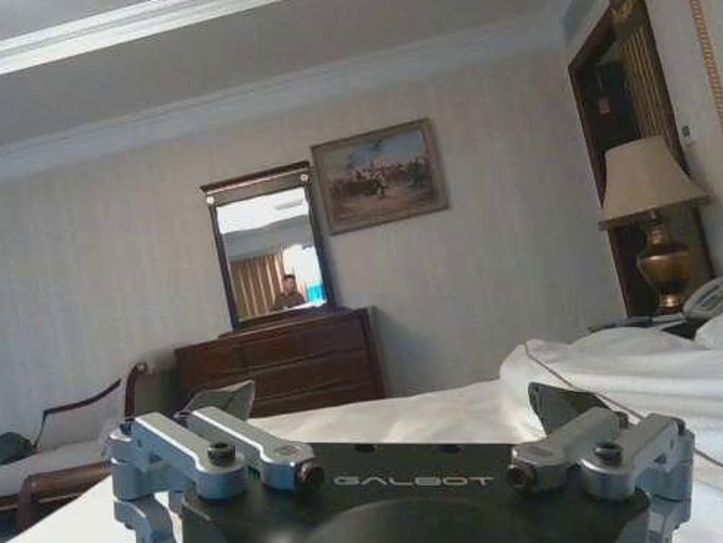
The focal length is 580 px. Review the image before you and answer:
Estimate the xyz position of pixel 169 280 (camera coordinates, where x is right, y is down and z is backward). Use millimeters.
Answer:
(-1265, 58, -3826)

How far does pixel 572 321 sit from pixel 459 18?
1984mm

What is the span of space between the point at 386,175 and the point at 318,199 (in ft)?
1.522

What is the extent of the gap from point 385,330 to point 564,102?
1833 millimetres

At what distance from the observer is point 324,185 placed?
374.3 cm

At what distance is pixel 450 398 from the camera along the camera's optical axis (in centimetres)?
159.9

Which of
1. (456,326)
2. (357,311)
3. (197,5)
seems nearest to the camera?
(197,5)

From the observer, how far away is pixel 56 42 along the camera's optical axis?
290.2 centimetres

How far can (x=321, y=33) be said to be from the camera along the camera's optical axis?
10.765 ft

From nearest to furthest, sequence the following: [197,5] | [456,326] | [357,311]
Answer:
1. [197,5]
2. [357,311]
3. [456,326]

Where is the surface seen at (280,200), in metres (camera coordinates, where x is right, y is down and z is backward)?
(-0.523, -0.459, -3.737)

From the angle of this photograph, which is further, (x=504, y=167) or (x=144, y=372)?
(x=504, y=167)

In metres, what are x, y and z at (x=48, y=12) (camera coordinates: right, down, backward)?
(-1.492, -1.234, -2.723)

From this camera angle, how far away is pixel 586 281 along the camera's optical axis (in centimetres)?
356.7

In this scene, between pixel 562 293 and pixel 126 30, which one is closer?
pixel 126 30

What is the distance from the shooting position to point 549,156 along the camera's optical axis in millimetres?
3619

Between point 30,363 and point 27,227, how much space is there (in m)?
0.921

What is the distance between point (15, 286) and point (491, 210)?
3.216 meters

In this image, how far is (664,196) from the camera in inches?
85.94

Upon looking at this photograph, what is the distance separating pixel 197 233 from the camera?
381.8cm

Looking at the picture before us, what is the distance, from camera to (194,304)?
149.69 inches

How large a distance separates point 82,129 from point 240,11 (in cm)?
167.9

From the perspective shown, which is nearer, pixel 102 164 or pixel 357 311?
pixel 357 311
